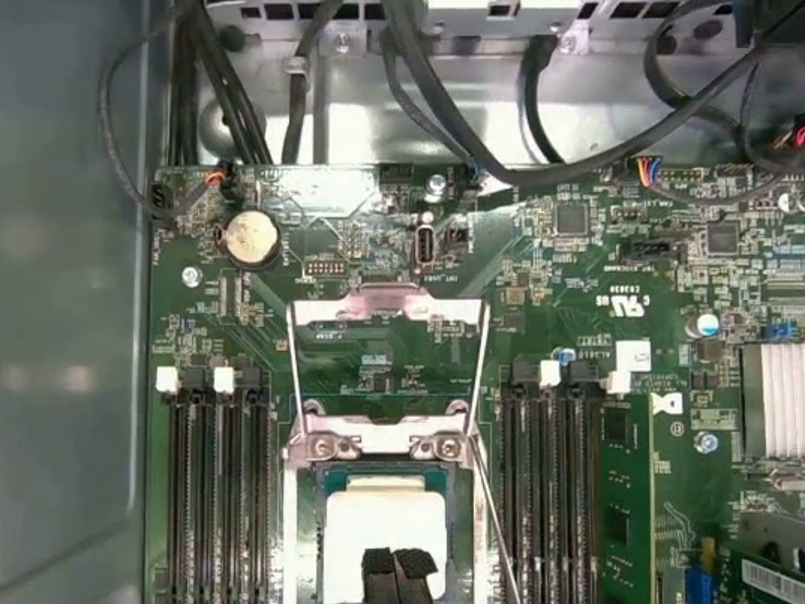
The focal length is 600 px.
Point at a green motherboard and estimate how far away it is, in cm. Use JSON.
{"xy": [609, 303], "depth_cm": 22.6}
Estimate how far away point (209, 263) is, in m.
0.230
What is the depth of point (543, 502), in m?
0.219
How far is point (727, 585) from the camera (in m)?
0.199
